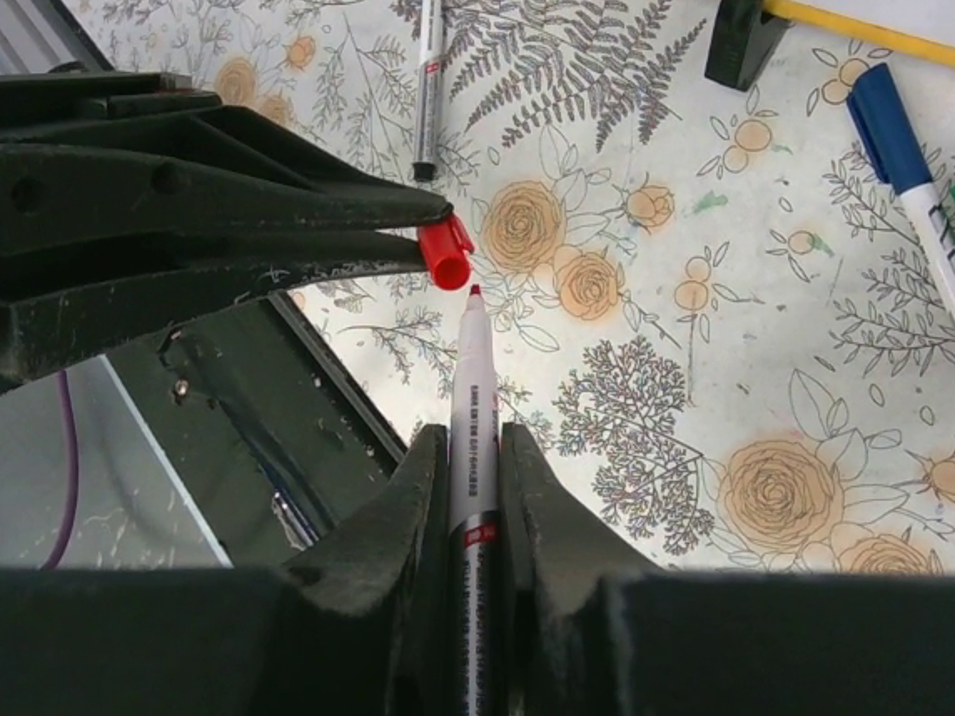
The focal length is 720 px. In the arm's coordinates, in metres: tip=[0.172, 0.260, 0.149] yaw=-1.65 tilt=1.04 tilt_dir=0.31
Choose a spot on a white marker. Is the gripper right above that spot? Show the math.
White marker: at (474, 519)
Going straight down, the gripper lands at: (692, 416)
Error right in the image ~ 0.021 m, after correcting for the viewing angle (in raw pixels, the point is left of the landing spot)
Error up in the image ~ -0.009 m
Image right, in the arm's axes = (cos(yaw), sin(yaw)) = (cos(-1.65), sin(-1.65)) = (-0.079, -0.997)
Image up, in the arm's axes = (-sin(yaw), cos(yaw)) = (0.997, -0.079)
Move = error right * image right + error up * image up = 0.021 * (-0.079, -0.997) + (-0.009) * (0.997, -0.079) = (-0.011, -0.020) m
Goal = tip + move = (0.172, 0.260) + (-0.011, -0.020) = (0.161, 0.240) m
Length of the move = sqrt((-0.011)**2 + (-0.020)**2) = 0.023 m
Lined up (within 0.02 m)? 0.023 >= 0.02, so no
